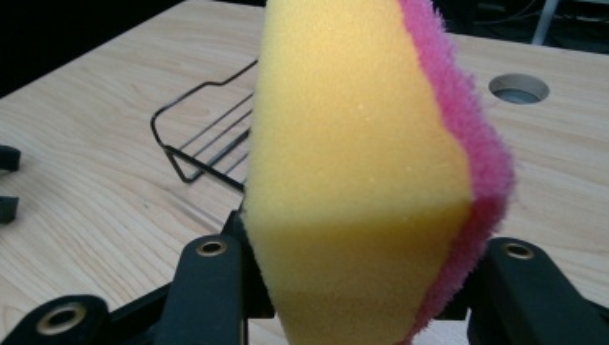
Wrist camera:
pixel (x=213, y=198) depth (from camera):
11.1 in
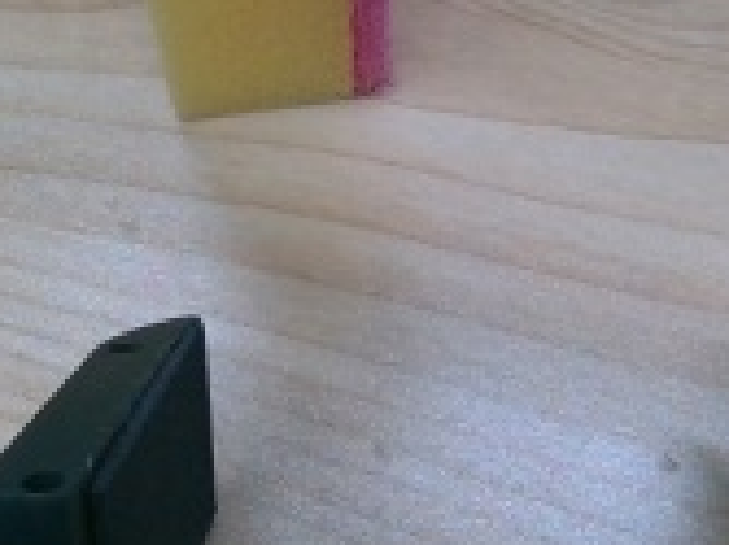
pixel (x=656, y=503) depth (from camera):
4.1 in
